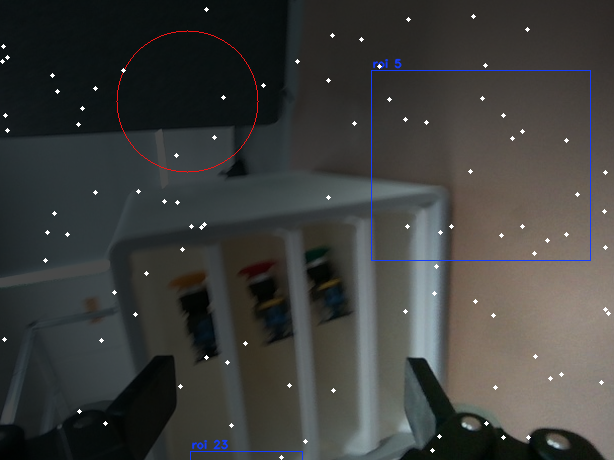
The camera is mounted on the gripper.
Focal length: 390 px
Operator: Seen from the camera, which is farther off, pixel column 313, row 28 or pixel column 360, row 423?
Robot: pixel column 313, row 28
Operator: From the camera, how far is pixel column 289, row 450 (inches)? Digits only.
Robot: 15.2
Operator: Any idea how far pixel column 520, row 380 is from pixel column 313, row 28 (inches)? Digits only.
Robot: 21.5
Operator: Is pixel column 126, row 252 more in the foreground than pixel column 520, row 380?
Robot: yes
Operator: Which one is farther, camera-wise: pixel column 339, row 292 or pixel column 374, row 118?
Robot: pixel column 374, row 118
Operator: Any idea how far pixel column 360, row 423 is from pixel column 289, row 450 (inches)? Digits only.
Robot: 3.1
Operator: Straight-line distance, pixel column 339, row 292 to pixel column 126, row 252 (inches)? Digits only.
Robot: 8.5
